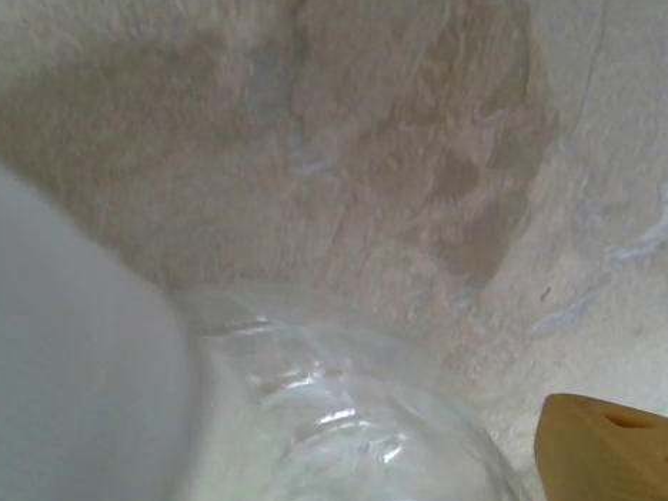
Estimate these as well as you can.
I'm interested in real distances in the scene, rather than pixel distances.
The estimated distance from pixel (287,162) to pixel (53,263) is 33 millimeters.
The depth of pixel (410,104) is 64 millimeters.
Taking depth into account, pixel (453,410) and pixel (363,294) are 45 millimeters apart.
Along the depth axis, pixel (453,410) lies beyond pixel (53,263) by 48 millimeters.
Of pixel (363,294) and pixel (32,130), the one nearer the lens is pixel (32,130).
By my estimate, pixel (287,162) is 66 millimeters from the camera.
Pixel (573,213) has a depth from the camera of 82 millimeters.
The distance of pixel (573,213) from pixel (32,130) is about 72 millimeters.
